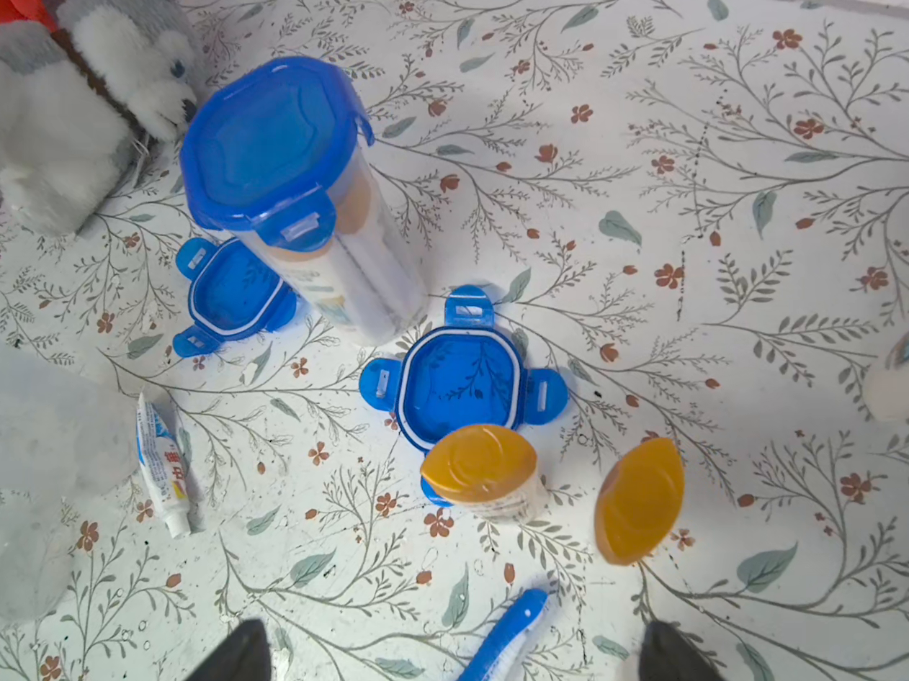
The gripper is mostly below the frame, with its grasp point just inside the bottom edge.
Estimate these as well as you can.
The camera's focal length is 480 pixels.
Q1. How big is the sideways gap from the hand to the blue toothbrush, and which way? Roughly is fine.
A1. Right by 0.01 meters.

Q2. how far forward along the gripper's axis is the blue toothbrush relative to the finger tips
Roughly is fine.
A2. ~0.09 meters.

